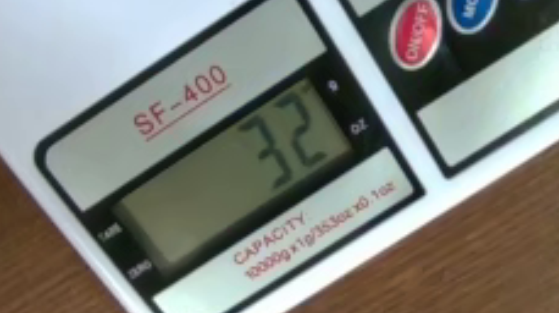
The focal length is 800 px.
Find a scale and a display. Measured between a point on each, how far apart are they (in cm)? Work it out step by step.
Scale: pixel (262, 33), depth ≈ 16.7 cm
Display: pixel (281, 145), depth ≈ 17.6 cm
Offset across the image ≈ 2.3 cm
Depth offset = 17.6 − 16.7 = 0.9 cm
Straight-line distance = √(offset across the image² + depth offset²) = √(2.3² + 0.9²) = 2.5 cm
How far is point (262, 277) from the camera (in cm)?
18.5
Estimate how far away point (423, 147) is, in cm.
18.0
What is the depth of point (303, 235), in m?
0.184
